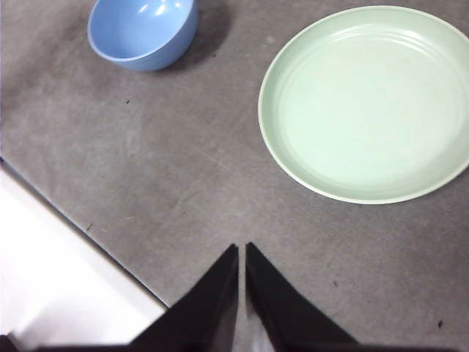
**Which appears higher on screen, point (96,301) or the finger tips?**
the finger tips

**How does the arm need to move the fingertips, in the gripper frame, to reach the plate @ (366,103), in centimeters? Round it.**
12 right, then 2 up, then 22 forward

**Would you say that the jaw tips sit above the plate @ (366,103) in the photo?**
no

